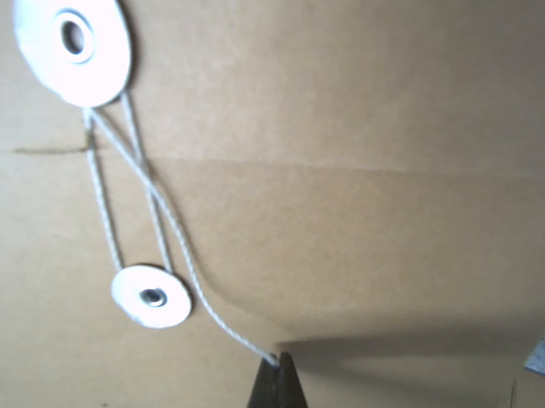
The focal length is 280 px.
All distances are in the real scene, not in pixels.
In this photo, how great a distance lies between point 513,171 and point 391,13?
0.127 ft

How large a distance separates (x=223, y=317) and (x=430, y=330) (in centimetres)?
6.5

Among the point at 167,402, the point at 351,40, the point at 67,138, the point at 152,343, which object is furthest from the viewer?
the point at 167,402

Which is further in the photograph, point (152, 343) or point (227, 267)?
point (152, 343)

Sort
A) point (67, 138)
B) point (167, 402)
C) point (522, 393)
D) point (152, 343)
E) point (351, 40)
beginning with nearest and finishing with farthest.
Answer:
point (351, 40)
point (67, 138)
point (152, 343)
point (167, 402)
point (522, 393)

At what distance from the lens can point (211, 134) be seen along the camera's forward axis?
0.064m

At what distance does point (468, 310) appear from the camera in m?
0.075

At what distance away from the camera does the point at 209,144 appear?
65mm

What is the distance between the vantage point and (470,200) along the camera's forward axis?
0.197ft

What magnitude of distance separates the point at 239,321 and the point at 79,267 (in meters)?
0.057

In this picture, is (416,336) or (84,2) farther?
(416,336)

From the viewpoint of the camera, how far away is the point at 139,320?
99 mm

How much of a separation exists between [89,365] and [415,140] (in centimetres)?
15.6

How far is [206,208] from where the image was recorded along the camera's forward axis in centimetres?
7.3

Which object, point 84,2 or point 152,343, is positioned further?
point 152,343

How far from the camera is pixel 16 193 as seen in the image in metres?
0.086

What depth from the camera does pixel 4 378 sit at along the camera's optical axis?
153mm

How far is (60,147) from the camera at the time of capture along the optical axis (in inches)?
2.96

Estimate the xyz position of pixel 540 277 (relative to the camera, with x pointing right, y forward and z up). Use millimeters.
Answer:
(66, 66, -17)

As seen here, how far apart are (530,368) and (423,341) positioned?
12.53 inches

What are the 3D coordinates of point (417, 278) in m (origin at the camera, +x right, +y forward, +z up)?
(0.039, 0.073, -0.019)

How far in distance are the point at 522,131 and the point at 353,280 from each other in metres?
0.048

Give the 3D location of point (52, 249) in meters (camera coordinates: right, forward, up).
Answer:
(-0.074, 0.094, -0.014)
